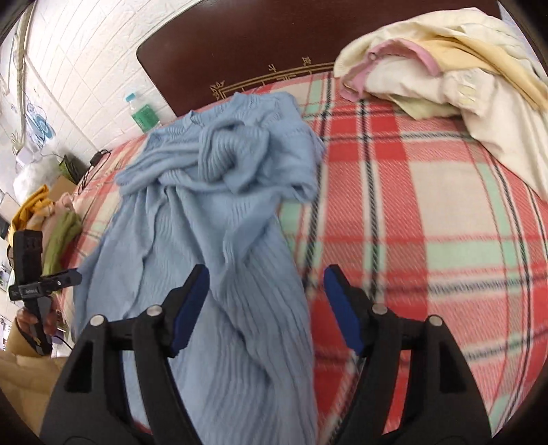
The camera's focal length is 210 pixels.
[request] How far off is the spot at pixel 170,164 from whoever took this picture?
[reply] about 9.8 in
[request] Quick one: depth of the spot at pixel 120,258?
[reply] about 9.3 in
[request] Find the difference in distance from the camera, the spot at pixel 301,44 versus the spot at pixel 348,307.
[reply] about 7.6 in
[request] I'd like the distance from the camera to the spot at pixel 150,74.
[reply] about 15.5 in
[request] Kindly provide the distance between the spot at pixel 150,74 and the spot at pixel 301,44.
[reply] about 15.4 in
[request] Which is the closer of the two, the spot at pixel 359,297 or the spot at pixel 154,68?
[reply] the spot at pixel 359,297
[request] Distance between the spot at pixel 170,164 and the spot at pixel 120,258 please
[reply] about 5.9 in
